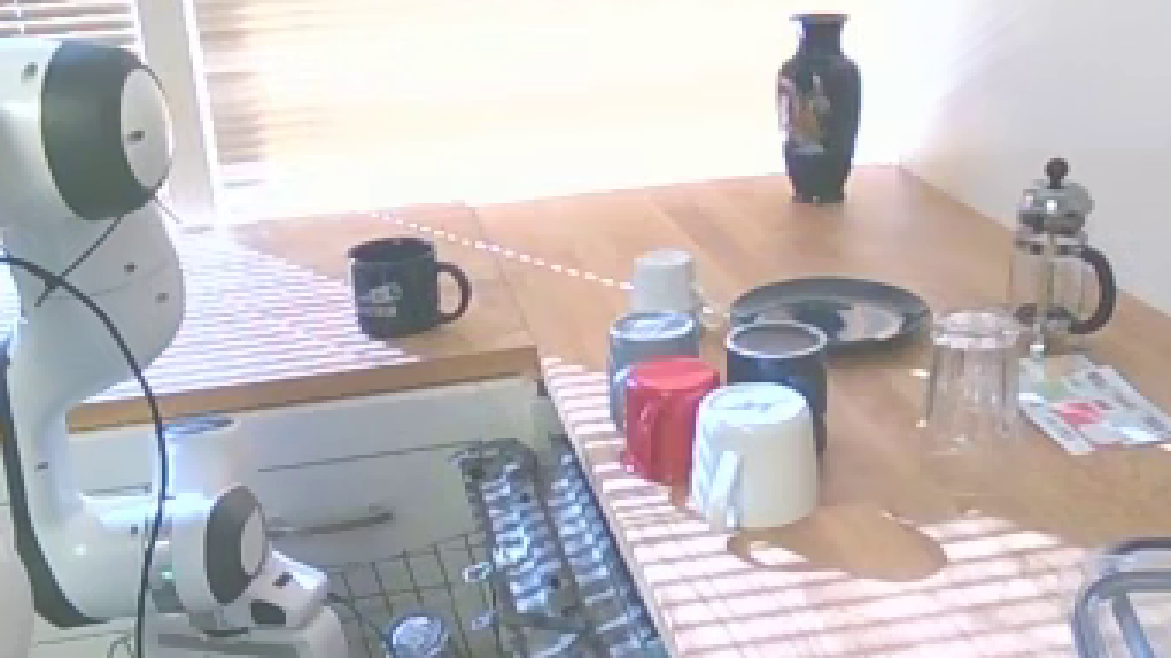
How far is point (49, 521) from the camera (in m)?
1.00
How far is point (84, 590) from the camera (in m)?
1.02
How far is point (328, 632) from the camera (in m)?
1.17
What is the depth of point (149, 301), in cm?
90.3
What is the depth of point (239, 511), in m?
1.05
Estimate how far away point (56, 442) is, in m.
0.97
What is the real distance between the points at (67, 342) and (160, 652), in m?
0.40
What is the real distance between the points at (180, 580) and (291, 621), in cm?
13.2
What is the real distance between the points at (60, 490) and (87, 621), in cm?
11.4
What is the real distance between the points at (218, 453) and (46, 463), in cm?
14.9
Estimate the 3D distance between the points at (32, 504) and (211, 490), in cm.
13.0
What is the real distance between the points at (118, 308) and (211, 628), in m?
0.37
